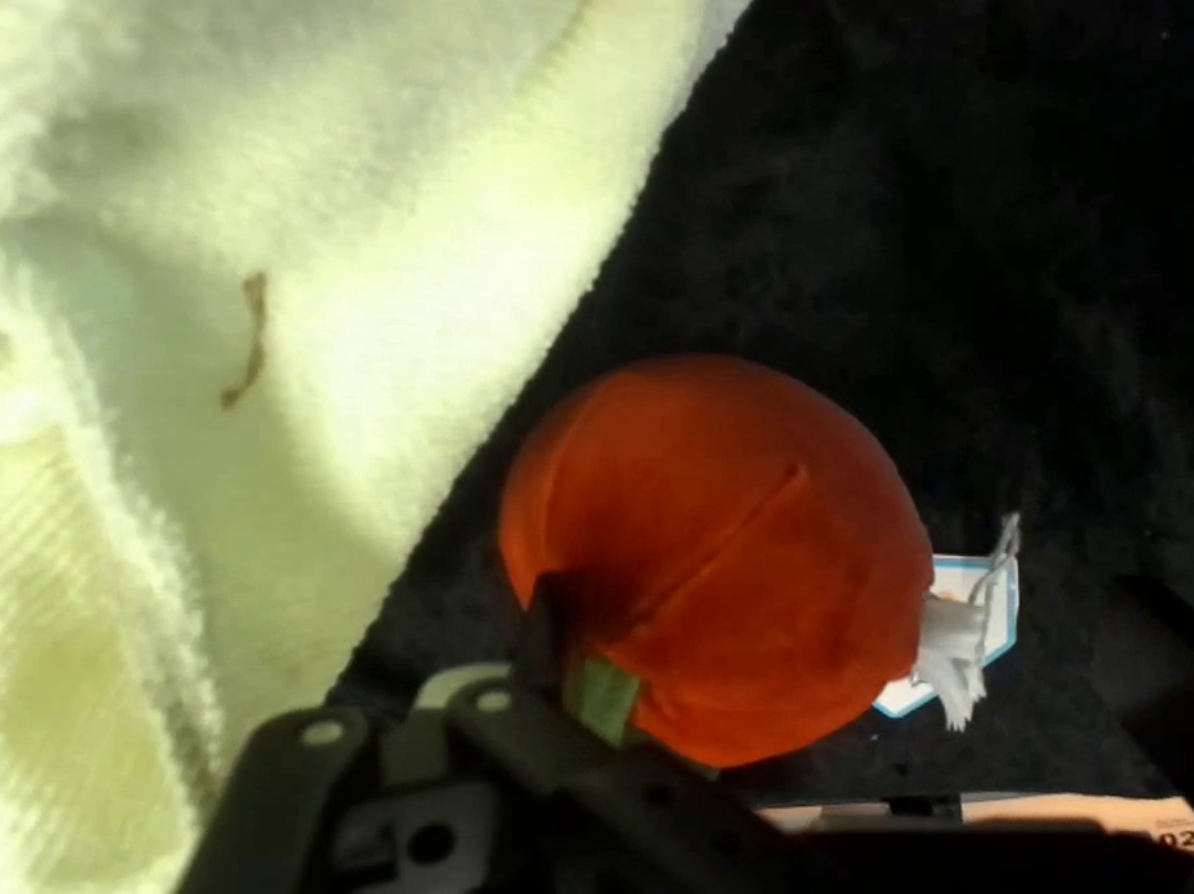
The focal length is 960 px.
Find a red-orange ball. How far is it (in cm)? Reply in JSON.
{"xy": [724, 548], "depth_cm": 15.5}
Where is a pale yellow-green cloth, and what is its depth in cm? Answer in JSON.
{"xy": [449, 286], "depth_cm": 13.2}
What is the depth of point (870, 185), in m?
0.18
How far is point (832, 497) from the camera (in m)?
0.16
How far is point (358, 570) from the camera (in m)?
0.15
